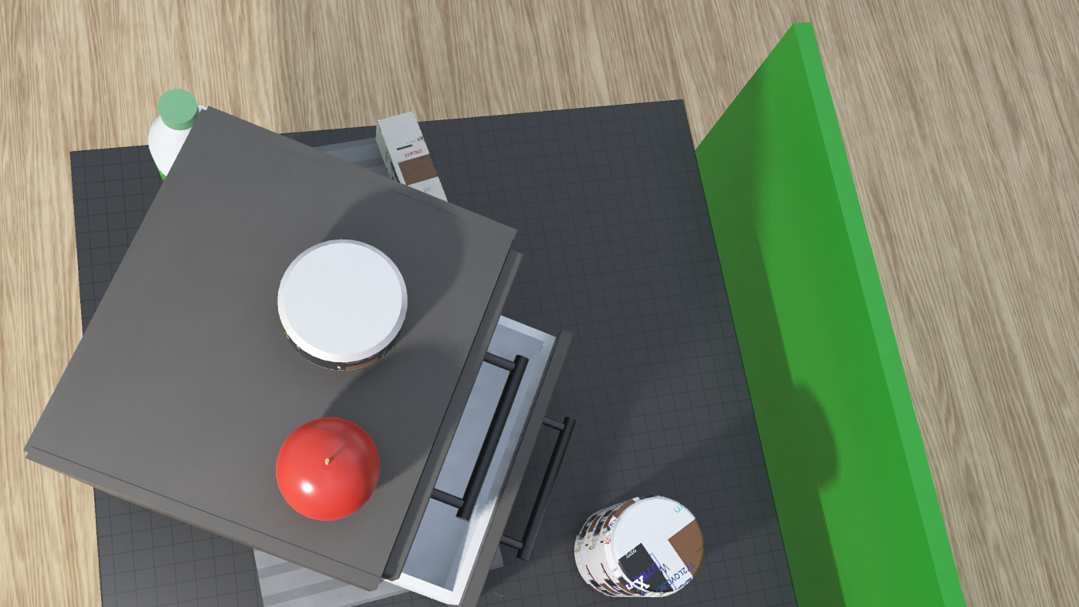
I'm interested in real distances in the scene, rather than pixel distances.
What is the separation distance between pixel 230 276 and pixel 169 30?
1.144m

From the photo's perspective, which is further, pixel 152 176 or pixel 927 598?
pixel 152 176

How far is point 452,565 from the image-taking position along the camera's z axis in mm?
942

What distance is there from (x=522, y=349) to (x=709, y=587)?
0.294 meters

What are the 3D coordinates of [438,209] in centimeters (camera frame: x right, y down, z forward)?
(-7.3, -6.9, 75.1)

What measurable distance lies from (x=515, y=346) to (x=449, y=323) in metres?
0.236

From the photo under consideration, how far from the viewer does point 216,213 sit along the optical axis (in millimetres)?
721

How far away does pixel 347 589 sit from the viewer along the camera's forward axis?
0.937m

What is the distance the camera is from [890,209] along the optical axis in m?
1.842

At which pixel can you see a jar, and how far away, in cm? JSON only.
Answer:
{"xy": [640, 548], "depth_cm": 84.5}

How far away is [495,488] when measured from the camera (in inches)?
34.40

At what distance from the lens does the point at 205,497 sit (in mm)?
670

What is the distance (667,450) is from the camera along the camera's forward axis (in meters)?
1.024

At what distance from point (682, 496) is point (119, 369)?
55.3 centimetres

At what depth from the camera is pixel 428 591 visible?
33.14 inches

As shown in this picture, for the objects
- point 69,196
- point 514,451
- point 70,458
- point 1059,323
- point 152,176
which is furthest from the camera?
point 1059,323

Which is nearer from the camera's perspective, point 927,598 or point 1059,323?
point 927,598

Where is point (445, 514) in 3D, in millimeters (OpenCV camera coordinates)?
(-87, 196, 960)
